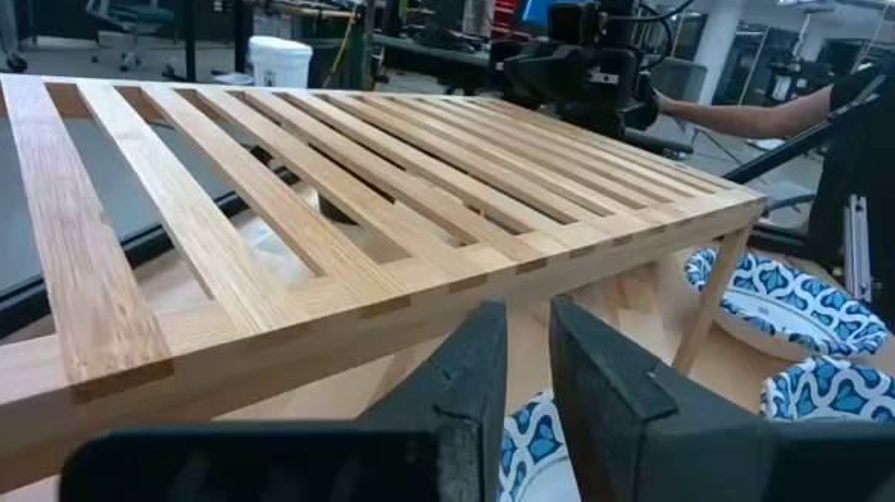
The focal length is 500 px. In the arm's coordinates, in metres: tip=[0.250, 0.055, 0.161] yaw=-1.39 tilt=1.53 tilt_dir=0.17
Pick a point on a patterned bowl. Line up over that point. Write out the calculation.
Patterned bowl: pixel (831, 388)
Where the gripper would land: (519, 359)
Offset right in the image ≈ 0.274 m
Offset up in the image ≈ 0.197 m, ignoring height (the point only appears below the landing spot because of the viewpoint)
Image right, in the arm's axes = (cos(yaw), sin(yaw)) = (cos(-1.39), sin(-1.39)) = (0.180, -0.984)
Image up, in the arm's axes = (-sin(yaw), cos(yaw)) = (0.984, 0.180)
Move = offset right × image right + offset up × image up = 0.274 × (0.180, -0.984) + 0.197 × (0.984, 0.180) = (0.243, -0.234) m
Goal = tip + move = (0.250, 0.055) + (0.243, -0.234) = (0.493, -0.179) m
Length of the move = √(0.243² + (-0.234)²) = 0.337 m
Lined up to begin with (within 0.02 m)? 0.337 ≥ 0.02, so no
